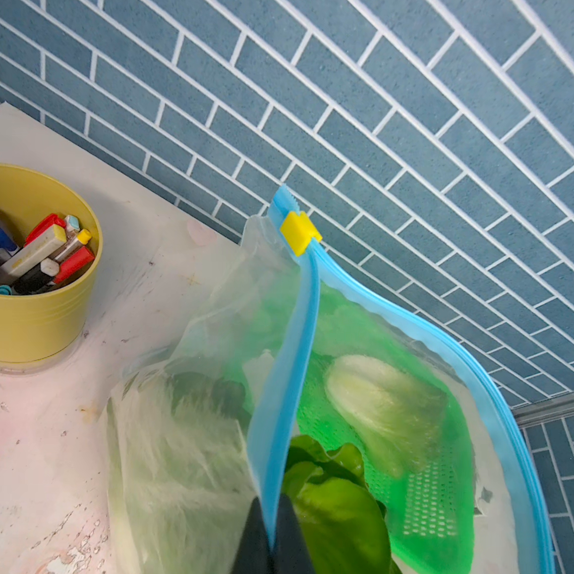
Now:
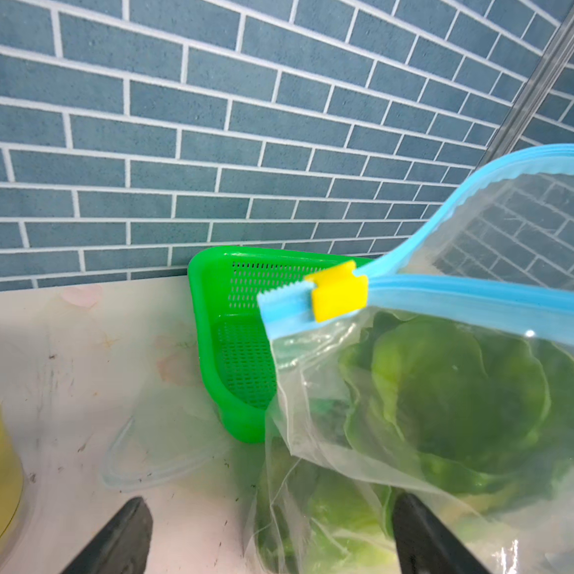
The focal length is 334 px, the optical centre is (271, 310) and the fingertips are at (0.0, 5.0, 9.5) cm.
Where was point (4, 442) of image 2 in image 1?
[84, 301]
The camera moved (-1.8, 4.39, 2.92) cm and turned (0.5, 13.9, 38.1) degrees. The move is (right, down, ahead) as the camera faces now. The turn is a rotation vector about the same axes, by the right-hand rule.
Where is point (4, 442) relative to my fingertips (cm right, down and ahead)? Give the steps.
In image 1: (84, 301)
Lens distortion: small, but non-square pixels can throw off triangulation
Depth by eye ≈ 21.8 cm
Right of the camera ≈ -17.4 cm
Down from the camera ≈ 8.1 cm
Offset = (right, down, depth) - fingertips = (-17.4, 8.1, 21.8) - (0.0, 5.0, 9.5) = (-17.4, 3.1, 12.3) cm
Between the fingers? no
